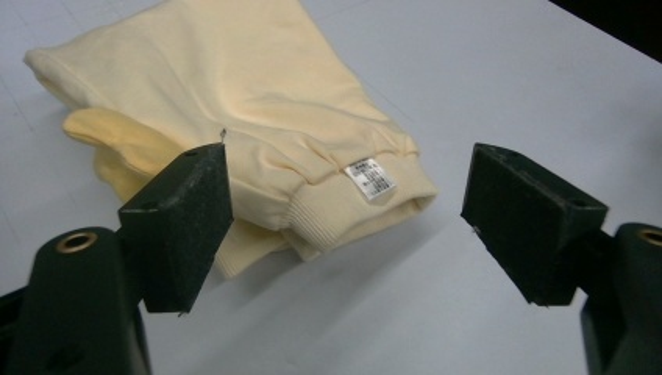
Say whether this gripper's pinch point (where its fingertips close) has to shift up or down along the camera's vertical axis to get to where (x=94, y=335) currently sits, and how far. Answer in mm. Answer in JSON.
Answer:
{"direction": "down", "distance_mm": 27}

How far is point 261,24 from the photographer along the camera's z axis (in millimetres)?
224

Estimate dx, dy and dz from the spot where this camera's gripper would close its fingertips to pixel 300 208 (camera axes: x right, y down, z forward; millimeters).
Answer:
(-18, 14, 38)

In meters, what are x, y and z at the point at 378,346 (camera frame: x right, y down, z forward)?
(0.023, 0.079, 0.168)

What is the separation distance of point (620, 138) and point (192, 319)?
13.49 inches

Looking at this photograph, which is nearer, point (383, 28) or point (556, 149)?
point (556, 149)

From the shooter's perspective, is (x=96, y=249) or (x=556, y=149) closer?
(x=96, y=249)

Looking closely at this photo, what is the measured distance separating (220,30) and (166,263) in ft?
0.606

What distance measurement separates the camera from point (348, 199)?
15.5 centimetres

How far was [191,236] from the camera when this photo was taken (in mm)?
81

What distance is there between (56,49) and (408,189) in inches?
7.61

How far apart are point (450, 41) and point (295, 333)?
0.943 ft

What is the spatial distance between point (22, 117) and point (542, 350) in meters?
0.330

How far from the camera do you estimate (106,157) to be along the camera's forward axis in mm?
150

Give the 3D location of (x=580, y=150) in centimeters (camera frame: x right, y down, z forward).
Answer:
(19.4, -2.9, 26.3)

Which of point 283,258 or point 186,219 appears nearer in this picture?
point 186,219

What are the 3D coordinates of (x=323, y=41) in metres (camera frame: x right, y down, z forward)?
(-0.005, -0.101, 0.233)

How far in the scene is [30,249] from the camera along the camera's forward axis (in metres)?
0.168

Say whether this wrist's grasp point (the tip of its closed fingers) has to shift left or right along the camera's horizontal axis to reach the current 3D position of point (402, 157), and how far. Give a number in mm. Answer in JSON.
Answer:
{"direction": "right", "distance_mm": 34}

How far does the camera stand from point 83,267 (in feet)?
0.210

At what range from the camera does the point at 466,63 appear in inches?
11.89

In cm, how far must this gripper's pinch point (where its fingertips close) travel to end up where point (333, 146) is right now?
6.6

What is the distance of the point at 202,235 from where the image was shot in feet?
0.283

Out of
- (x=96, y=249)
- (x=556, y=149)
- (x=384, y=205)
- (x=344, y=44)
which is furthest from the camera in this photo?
(x=344, y=44)

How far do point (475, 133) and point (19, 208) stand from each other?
0.290 m

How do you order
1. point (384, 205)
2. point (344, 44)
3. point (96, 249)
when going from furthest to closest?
1. point (344, 44)
2. point (384, 205)
3. point (96, 249)

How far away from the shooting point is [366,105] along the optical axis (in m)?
0.219
